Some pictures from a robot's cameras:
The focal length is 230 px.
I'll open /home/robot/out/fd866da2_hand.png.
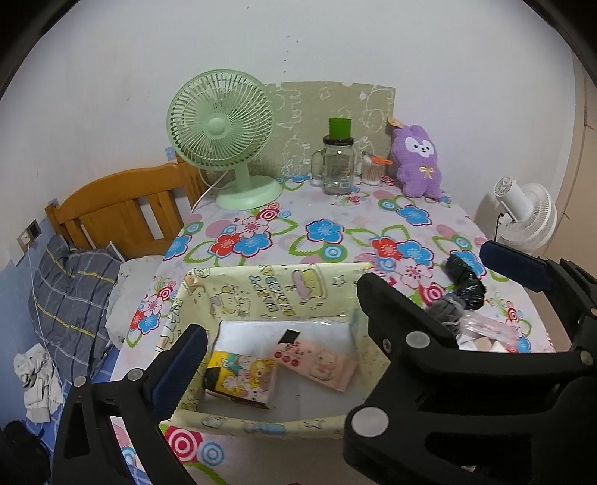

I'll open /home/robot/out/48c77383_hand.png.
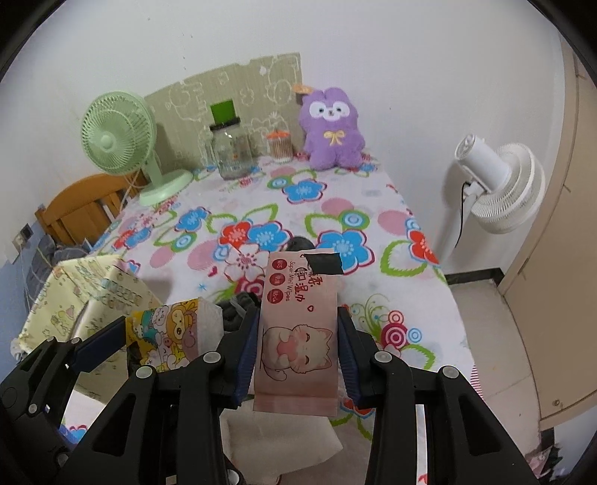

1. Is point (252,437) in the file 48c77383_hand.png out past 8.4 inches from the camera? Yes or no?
No.
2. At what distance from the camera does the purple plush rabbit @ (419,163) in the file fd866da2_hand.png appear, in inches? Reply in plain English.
The distance from the camera to the purple plush rabbit @ (419,163) in the file fd866da2_hand.png comes out to 19.7 inches.
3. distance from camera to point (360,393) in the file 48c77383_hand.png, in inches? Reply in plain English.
Looking through the camera, point (360,393) in the file 48c77383_hand.png is about 2.5 inches away.
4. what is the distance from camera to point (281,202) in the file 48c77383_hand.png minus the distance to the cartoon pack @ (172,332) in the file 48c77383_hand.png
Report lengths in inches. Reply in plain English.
Along the optical axis, point (281,202) in the file 48c77383_hand.png is offset behind the cartoon pack @ (172,332) in the file 48c77383_hand.png by 11.6 inches.
